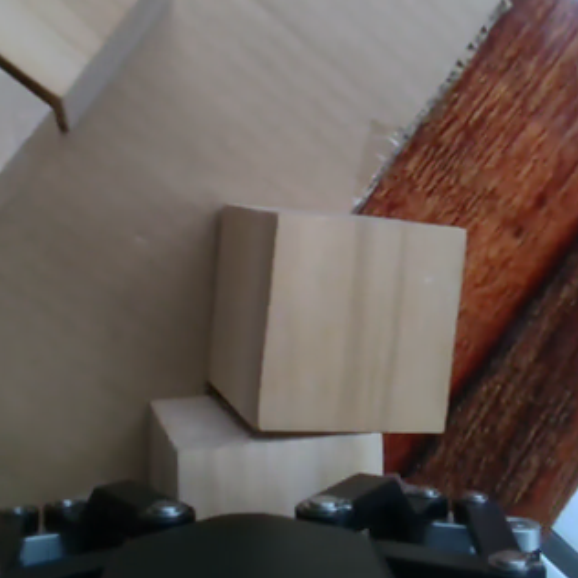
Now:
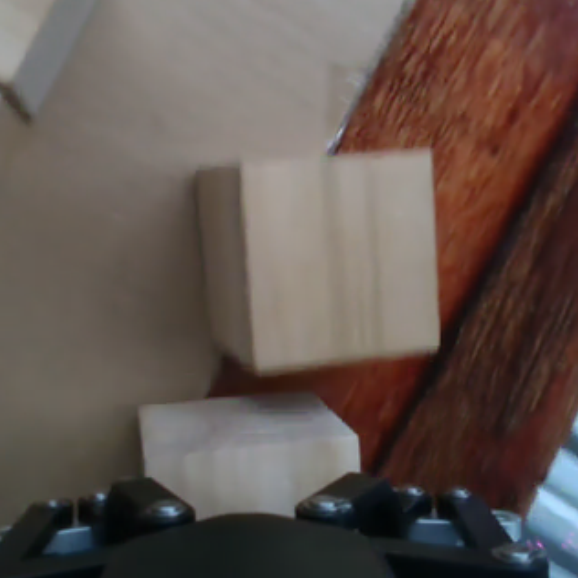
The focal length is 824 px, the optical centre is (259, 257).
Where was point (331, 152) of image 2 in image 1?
[358, 210]
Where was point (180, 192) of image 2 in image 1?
[203, 225]
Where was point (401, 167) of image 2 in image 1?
[436, 237]
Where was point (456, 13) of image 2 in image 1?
[500, 90]
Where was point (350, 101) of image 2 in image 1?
[385, 160]
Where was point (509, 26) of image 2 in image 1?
[550, 110]
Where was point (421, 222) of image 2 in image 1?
[446, 298]
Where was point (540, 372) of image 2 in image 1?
[529, 459]
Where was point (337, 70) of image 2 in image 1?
[377, 129]
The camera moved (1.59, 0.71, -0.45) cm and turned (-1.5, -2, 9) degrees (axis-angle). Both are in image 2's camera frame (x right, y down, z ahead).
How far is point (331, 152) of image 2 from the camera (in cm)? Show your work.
Same point in image 1: (358, 210)
Lens distortion: small
Without the rotation = (358, 210) rotated by (1.5, 2, -9) degrees = (377, 171)
Shift in x = 377 - 331 = 46 px
Pixels from centre = 377 - 259 = 118 px
Depth = (focal length * move right - pixels from centre * move ahead) / shift = (824 * 1.59 - 118 * (-0.45)) / 46 = (1310.16 - (-53.1)) / 46 = 1363.26 / 46 = 29.6 cm
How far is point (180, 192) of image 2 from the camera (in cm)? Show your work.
Same point in image 1: (203, 225)
Lens distortion: small
Without the rotation = (203, 225) rotated by (1.5, 2, -9) degrees = (226, 210)
Shift in x = 226 - 180 = 46 px
Pixels from centre = 226 - 259 = -33 px
Depth = (focal length * move right - pixels from centre * move ahead) / shift = (824 * 1.59 - (-33) * (-0.45)) / 46 = (1310.16 - 14.85) / 46 = 1295.31 / 46 = 28.2 cm
